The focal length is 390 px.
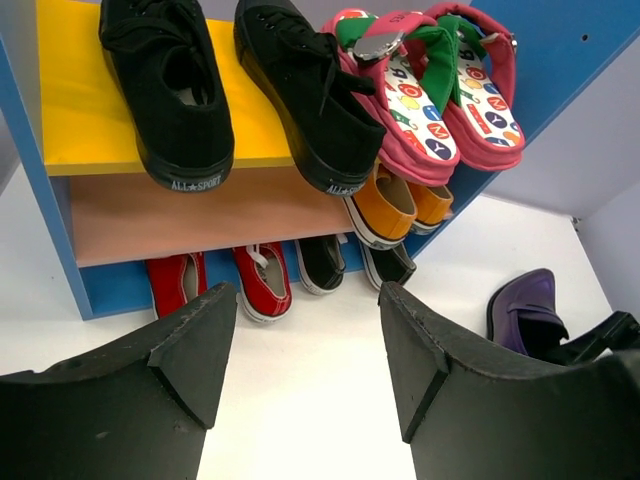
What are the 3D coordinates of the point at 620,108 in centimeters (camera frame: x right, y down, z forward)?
(53.2, -24.5, 69.2)

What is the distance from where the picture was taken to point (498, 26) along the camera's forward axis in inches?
16.32

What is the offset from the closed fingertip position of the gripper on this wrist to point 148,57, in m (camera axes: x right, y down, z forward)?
(-0.110, -0.142, 0.109)

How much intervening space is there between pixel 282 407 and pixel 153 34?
0.420 metres

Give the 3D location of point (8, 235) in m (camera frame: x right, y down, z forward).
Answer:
(-0.399, -0.013, 0.491)

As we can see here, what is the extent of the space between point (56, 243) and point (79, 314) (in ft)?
0.572

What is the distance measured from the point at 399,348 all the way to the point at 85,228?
14.80 inches

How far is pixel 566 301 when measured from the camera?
2.552 feet

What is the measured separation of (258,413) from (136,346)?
435mm

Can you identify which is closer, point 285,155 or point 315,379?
point 285,155

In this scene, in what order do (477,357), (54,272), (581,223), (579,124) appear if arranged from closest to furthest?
1. (477,357)
2. (54,272)
3. (579,124)
4. (581,223)

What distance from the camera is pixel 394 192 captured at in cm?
48.3

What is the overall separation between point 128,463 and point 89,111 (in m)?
0.299

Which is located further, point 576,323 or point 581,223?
point 581,223

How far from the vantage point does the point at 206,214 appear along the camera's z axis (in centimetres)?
43.8

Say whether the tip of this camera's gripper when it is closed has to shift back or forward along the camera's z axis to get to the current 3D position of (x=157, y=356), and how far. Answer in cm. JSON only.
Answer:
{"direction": "back", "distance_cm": 6.9}

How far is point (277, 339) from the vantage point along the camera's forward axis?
53.7 centimetres

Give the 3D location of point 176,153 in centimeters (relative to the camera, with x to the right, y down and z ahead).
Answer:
(-9.4, -5.9, 25.2)

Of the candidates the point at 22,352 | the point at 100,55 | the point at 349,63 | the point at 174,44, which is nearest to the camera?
the point at 174,44

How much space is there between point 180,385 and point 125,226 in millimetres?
355

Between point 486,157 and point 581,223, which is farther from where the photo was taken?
point 581,223

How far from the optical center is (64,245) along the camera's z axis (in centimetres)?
33.8

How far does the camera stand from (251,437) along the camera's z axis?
1.510 feet

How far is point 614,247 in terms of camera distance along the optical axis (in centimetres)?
88.3

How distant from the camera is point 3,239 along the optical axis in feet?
1.598

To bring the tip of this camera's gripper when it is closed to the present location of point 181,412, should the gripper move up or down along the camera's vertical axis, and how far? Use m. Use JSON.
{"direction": "down", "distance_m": 0.023}

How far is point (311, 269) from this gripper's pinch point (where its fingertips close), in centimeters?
41.4
